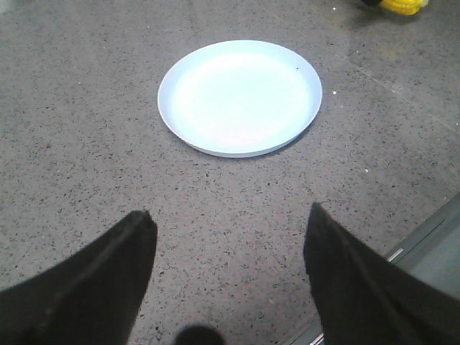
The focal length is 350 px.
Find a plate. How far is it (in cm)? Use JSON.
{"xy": [237, 98], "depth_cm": 41.2}
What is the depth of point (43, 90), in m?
0.451
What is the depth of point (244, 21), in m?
0.520
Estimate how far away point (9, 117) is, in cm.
42.4
